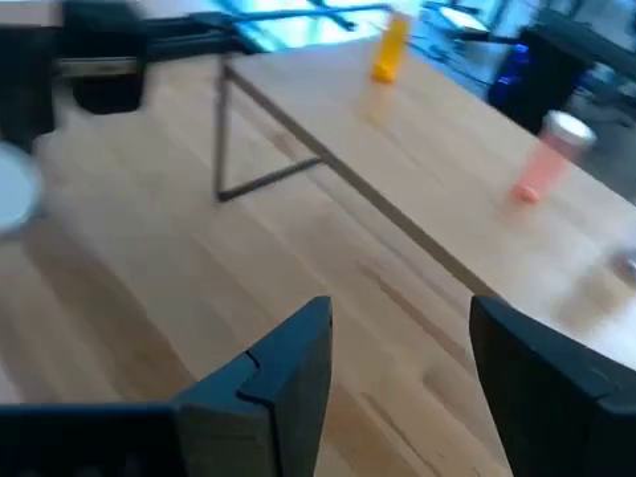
### Which side edge of the image does the pink bottle @ 566,137 fail to be nearer to than the orange bottle @ 395,35, right or left?
left

### If this image were projected onto a thin screen and watched from in front of the screen, would the orange bottle @ 395,35 appear to the left or right of the pink bottle @ 566,137?
left

